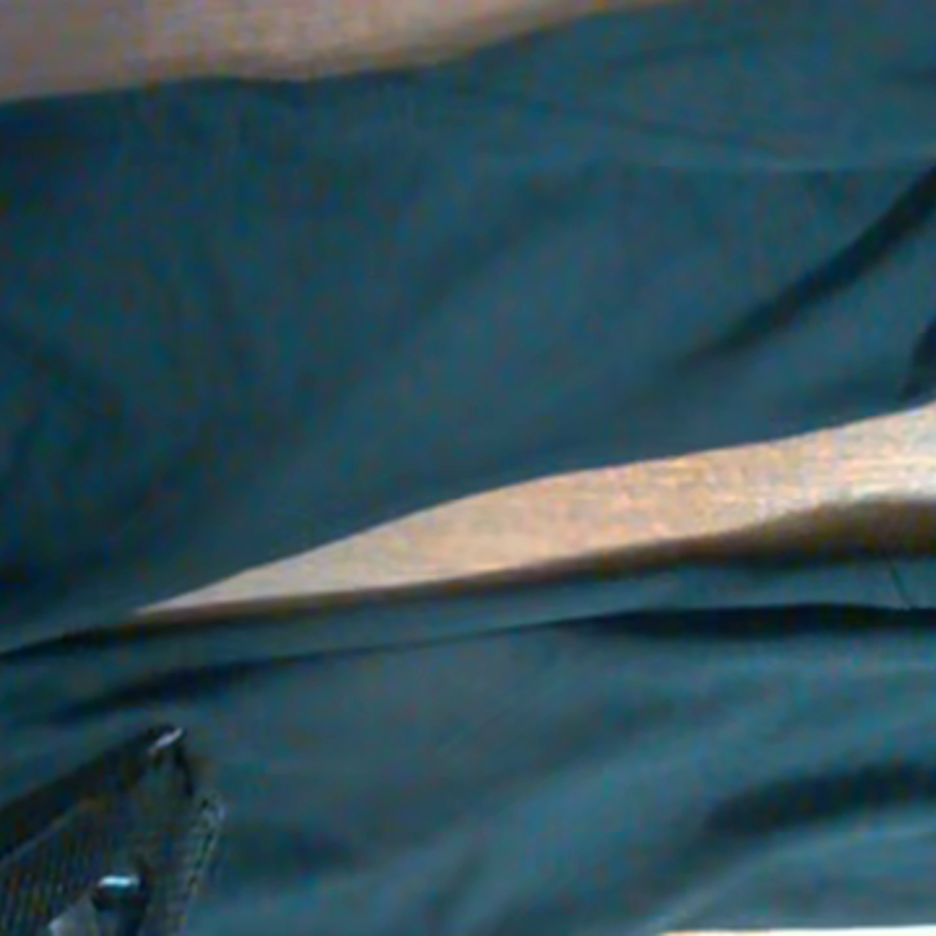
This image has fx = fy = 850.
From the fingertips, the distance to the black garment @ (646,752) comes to 18 centimetres.
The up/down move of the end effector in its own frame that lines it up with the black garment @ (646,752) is 12 centimetres down.
